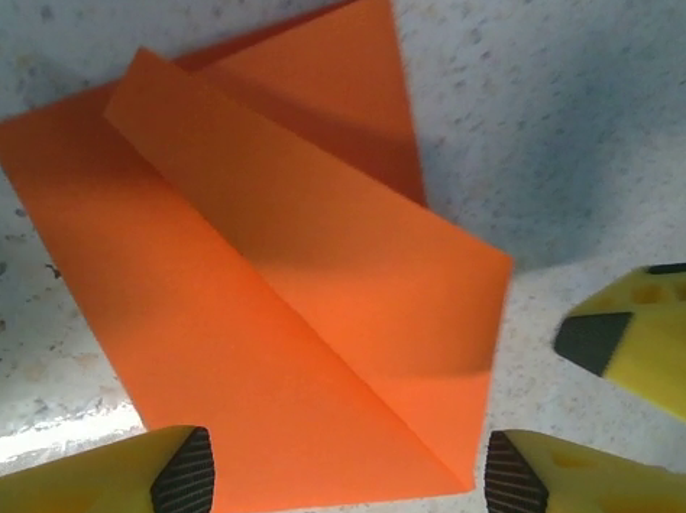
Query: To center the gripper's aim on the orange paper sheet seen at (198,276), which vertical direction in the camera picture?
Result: Up
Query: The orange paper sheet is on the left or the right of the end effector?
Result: Left
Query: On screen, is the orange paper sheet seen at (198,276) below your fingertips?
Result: No
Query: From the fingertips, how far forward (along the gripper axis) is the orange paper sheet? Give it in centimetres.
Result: About 3.6 centimeters
